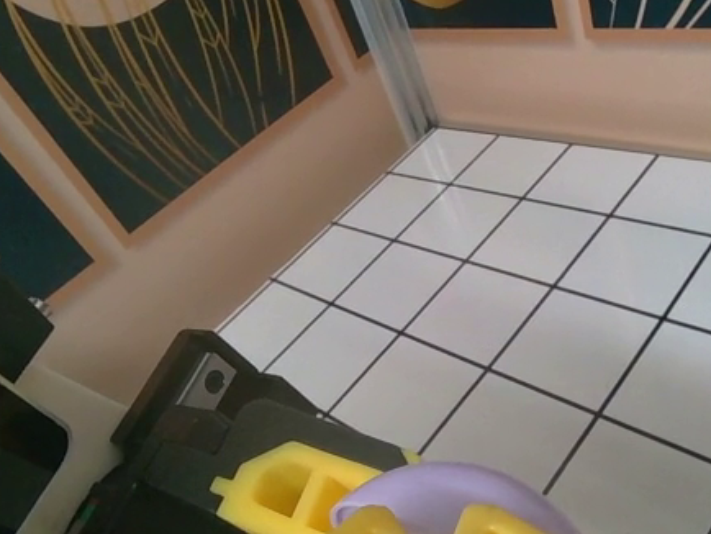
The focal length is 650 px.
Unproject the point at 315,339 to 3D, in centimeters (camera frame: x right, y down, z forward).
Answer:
(-3.7, 7.0, 62.4)

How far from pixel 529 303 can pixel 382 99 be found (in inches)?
16.61

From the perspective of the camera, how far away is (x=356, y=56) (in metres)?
0.824

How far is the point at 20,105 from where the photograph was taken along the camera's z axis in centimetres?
60.6

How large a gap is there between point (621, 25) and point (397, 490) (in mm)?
623

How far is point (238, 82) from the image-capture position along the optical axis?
2.405ft

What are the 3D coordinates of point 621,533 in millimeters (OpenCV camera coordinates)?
(162, 162, 370)

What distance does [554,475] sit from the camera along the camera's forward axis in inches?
16.42

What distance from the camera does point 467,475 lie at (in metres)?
0.102

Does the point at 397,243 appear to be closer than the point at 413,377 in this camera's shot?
No

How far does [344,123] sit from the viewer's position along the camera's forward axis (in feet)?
2.738

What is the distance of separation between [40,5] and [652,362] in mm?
588

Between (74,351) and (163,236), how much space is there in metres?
0.146

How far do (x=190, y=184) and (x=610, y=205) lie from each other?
43.6 cm

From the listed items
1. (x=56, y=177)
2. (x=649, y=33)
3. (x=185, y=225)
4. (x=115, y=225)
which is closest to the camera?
(x=649, y=33)

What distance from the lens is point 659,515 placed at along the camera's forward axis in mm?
368

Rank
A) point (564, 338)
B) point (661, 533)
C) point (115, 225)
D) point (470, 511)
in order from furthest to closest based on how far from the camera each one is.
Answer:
point (115, 225), point (564, 338), point (661, 533), point (470, 511)

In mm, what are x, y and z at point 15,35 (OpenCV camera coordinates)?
(-287, -196, 593)

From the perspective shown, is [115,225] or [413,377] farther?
[115,225]

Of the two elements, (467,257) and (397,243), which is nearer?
(467,257)

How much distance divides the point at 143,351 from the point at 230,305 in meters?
0.104

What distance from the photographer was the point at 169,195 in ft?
2.327

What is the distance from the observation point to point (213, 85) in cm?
71.7
